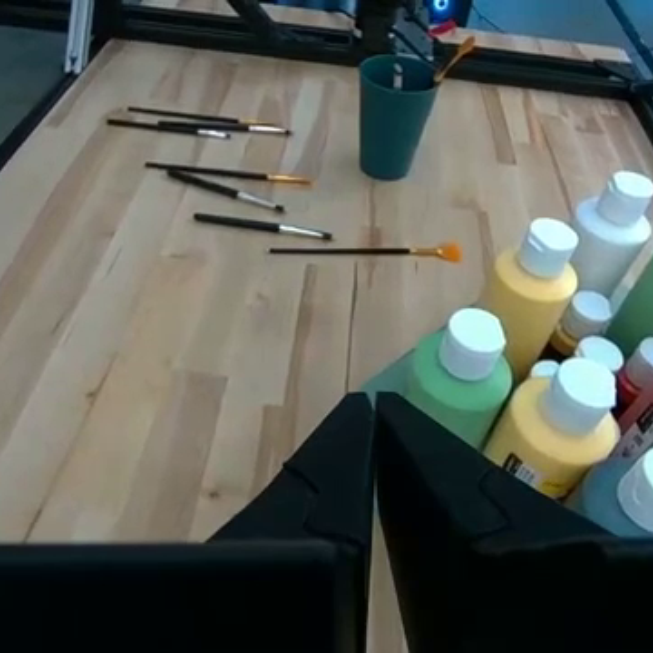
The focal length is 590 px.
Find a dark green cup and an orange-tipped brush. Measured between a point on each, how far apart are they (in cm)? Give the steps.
Dark green cup: at (394, 109), depth ≈ 56.3 cm
Orange-tipped brush: at (447, 251), depth ≈ 55.7 cm
Gap across the image ≈ 14.5 cm
Depth gap = 56.3 − 55.7 = 0.6 cm
Straight-line distance = √(gap across the image² + depth gap²) = √(14.5² + 0.6²) = 14.5 cm
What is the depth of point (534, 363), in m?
0.378
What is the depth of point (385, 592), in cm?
34.5
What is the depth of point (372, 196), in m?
0.605
